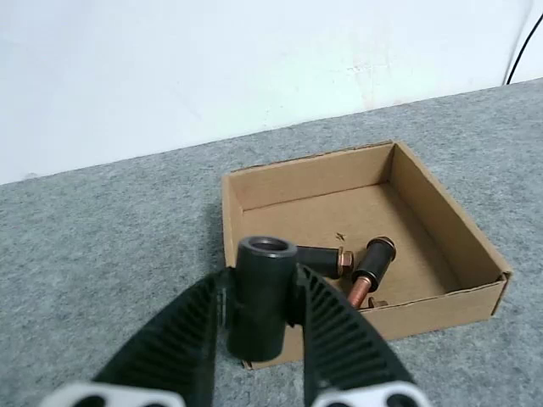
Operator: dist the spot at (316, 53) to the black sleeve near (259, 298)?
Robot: 14.6 in.
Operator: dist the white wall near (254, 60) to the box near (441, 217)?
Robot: 10.4 in.
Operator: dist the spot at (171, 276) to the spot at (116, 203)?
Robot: 5.0 in.
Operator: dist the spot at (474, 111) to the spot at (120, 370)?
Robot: 18.4 in.
